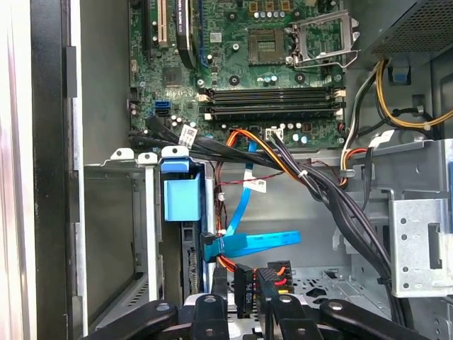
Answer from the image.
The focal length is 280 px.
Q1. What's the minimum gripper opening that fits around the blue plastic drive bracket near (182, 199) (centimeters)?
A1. 2.3 cm

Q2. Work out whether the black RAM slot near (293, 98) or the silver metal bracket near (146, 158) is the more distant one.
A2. The black RAM slot

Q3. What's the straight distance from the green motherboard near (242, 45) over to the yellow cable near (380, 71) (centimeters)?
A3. 15.6 cm

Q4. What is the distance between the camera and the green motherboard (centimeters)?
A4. 32.7 cm

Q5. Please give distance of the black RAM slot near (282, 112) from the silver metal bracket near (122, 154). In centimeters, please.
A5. 17.9 cm

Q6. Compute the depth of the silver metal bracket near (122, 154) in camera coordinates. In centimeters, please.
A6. 18.1 cm

